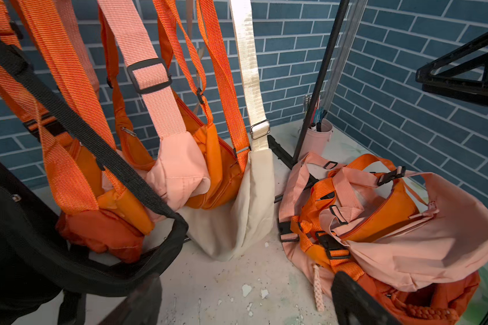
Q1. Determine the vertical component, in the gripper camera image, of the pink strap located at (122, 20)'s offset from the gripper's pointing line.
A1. Up: 125 mm

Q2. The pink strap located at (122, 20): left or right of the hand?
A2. Left

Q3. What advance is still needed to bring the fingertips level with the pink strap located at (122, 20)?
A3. About 184 mm

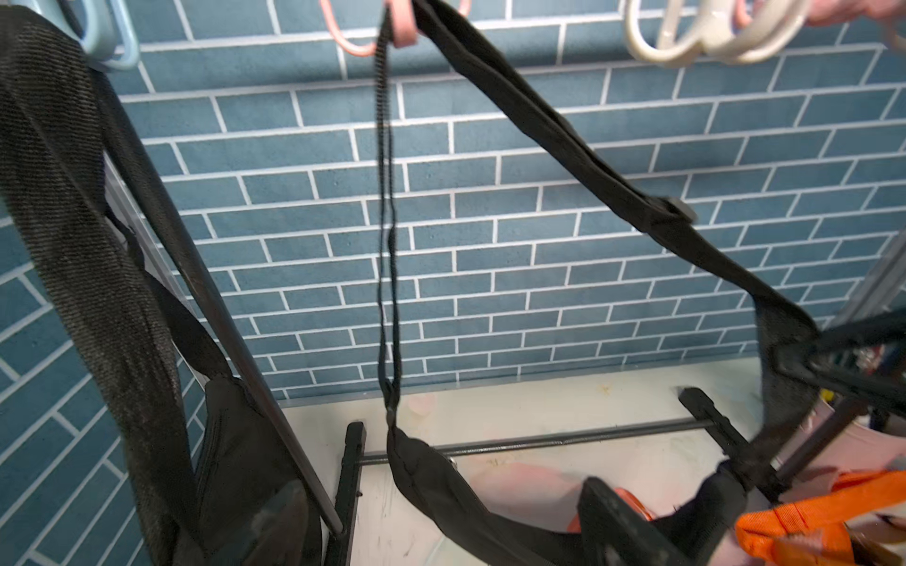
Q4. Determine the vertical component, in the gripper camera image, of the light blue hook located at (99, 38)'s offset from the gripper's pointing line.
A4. Up: 119 mm

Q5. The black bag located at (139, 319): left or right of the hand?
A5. Left

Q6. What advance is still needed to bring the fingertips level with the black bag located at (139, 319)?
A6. About 62 mm

